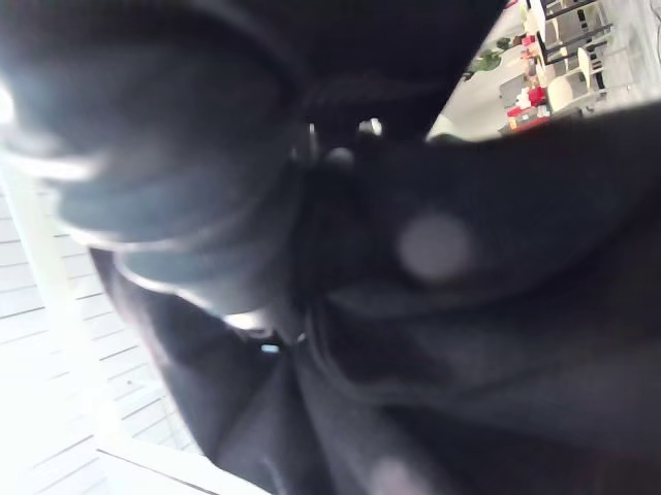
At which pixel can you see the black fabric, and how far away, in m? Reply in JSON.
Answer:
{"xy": [496, 341], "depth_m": 0.059}

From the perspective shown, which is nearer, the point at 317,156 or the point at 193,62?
the point at 193,62

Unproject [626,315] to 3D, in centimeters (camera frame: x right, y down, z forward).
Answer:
(5.6, 1.0, 5.7)

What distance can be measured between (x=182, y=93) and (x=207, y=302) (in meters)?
0.04

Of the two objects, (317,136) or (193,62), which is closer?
(193,62)

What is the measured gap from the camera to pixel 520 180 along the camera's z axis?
61 mm

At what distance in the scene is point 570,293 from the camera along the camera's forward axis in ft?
0.20

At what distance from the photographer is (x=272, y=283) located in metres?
0.06

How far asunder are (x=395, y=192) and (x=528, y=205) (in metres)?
0.03

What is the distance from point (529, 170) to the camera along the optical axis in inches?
2.42

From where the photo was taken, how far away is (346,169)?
66 millimetres

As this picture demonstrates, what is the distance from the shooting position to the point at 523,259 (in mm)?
60

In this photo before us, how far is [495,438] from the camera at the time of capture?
6.1cm

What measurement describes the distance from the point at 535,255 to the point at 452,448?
0.134ft

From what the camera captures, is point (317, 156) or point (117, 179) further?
point (317, 156)

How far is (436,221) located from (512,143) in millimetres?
22

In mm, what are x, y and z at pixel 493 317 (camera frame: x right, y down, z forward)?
(33, 11, 60)

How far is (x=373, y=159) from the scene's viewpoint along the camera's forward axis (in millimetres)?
66
